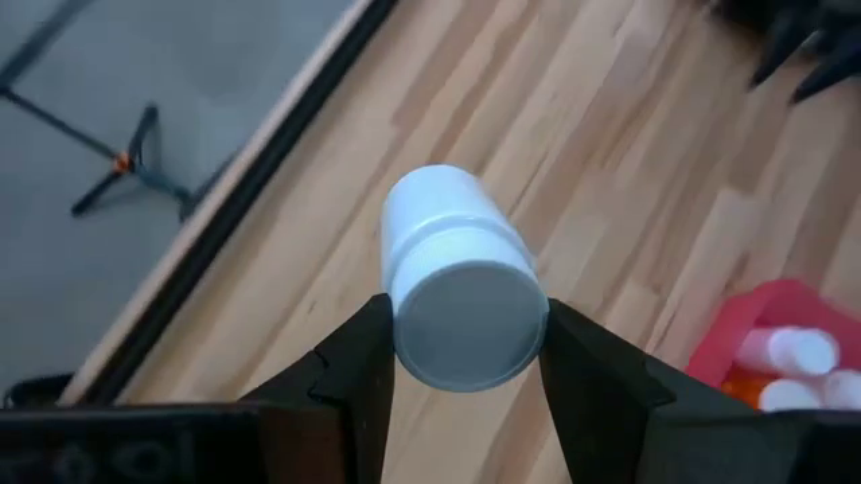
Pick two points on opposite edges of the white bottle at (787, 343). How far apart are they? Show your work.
True span ≈ 4.1 cm
Endpoints: (787, 327), (787, 375)
Apparent span = 375 - 327 = 48 px
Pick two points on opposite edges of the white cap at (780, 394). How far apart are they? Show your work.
True span ≈ 4.8 cm
Endpoints: (761, 396), (817, 392)
Apparent span = √((817 - 761)² + (396 - 392)²) = 56 px
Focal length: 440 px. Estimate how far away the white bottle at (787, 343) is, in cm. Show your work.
Depth = focal length × true span / apparent span = 440 × 4.1 / 48 = 37.6 cm
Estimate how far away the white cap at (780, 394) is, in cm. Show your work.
Depth = focal length × true span / apparent span = 440 × 4.8 / 56 = 37.7 cm
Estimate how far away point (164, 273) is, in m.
0.415
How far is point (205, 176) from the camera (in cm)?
133.4
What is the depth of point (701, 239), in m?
0.453
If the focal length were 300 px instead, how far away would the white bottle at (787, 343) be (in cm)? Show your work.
Depth = focal length × true span / apparent span = 300 × 4.1 / 48 = 25.6 cm
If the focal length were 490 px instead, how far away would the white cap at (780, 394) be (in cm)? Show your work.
Depth = focal length × true span / apparent span = 490 × 4.8 / 56 = 42.0 cm
